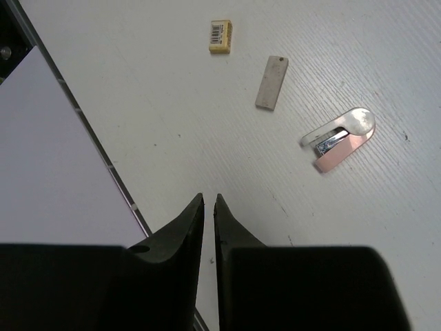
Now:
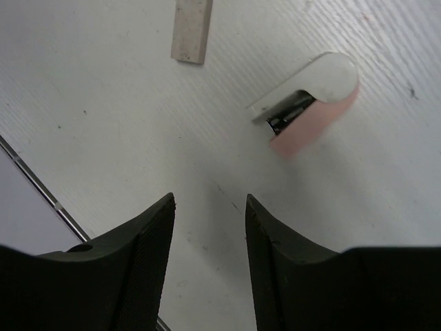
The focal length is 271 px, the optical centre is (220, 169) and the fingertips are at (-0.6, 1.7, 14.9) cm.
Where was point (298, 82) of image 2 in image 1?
[338, 122]
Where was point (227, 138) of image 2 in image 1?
[283, 159]
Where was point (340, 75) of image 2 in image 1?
[365, 119]
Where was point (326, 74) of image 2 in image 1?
[356, 118]
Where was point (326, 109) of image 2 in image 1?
[355, 140]
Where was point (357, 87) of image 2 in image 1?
[374, 129]
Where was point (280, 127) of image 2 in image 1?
[324, 151]
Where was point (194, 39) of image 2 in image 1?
[272, 94]
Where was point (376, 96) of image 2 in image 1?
[384, 138]
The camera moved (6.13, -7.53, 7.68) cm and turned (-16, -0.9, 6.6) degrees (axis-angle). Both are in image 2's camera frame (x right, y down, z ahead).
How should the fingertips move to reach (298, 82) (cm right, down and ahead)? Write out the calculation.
Match in image 1: (338, 122)
Lens distortion: small
With the camera's turn undone = (338, 122) rotated by (16, 0.9, -6.6) degrees = (344, 21)
Disparity in y = 21 − 82 = -61 px
Pixels from centre = 21 − 169 = -148 px
Depth = (focal length × move down − pixels from centre × move ahead) / disparity = (271 × (-7.53) − (-148) × 7.68) / (-61) = (-2040.63 − (-1136.64)) / (-61) = -903.99 / (-61) = 14.8 cm
Right of the camera = (x − centre x) × depth / focal length = (298 − 220) × 14.8 / 271 = 4.3 cm
Down from the camera = (y − centre y) × depth / focal length = (82 − 169) × 14.8 / 271 = -4.8 cm
From the fingertips = (right, down, depth) − fingertips = (4.3, -4.8, 14.8) − (-0.6, 1.7, 14.9) = (4.9, -6.5, -0.1) cm
Would the fingertips close on that exact spot? no
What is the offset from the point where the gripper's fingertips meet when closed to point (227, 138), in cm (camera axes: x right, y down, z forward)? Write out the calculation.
Match in image 1: (283, 159)
Lens distortion: small
With the camera's turn undone = (283, 159) rotated by (16, 0.9, -6.6) degrees = (285, 72)
Disparity in y = 72 − 138 = -66 px
Pixels from centre = 72 − 169 = -97 px
Depth = (focal length × move down − pixels from centre × move ahead) / disparity = (271 × (-7.53) − (-97) × 7.68) / (-66) = (-2040.63 − (-744.96)) / (-66) = -1295.67 / (-66) = 19.6 cm
Right of the camera = (x − centre x) × depth / focal length = (227 − 220) × 19.6 / 271 = 0.5 cm
Down from the camera = (y − centre y) × depth / focal length = (138 − 169) × 19.6 / 271 = -2.2 cm
From the fingertips = (right, down, depth) − fingertips = (0.5, -2.2, 19.6) − (-0.6, 1.7, 14.9) = (1.1, -3.9, 4.7) cm
Would the fingertips close on that exact spot? no
